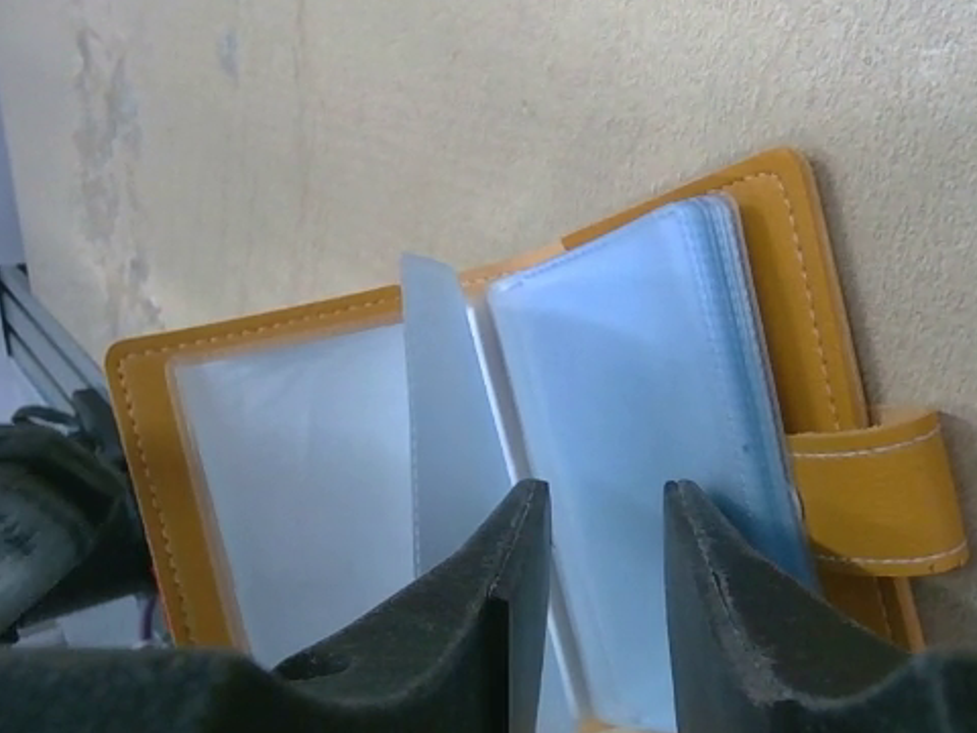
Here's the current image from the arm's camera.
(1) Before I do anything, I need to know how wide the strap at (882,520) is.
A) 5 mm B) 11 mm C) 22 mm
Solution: C) 22 mm
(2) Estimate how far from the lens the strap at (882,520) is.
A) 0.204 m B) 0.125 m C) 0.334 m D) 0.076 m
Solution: B) 0.125 m
